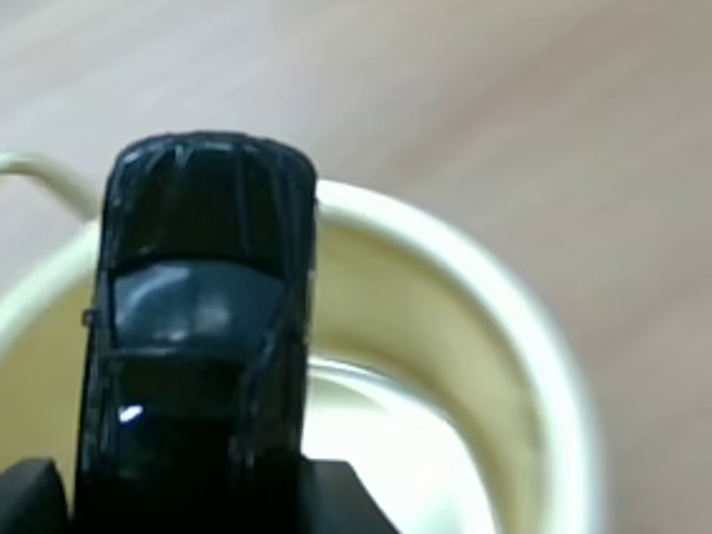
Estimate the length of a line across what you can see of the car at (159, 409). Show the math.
Actual size ~ 2.6 cm
Edges: (80, 406), (301, 417)
Size in pixels = sqrt((301 - 80)**2 + (417 - 406)**2) = 221 px
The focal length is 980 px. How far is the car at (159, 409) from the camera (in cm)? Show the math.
Depth = focal length * actual size / size in pixels = 980 * 2.6 / 221 = 11.5 cm
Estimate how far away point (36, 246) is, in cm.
35.4
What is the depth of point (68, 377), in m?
0.26
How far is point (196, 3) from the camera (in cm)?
41.2
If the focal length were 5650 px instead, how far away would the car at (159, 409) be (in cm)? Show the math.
Depth = focal length * actual size / size in pixels = 5650 * 2.6 / 221 = 66.5 cm
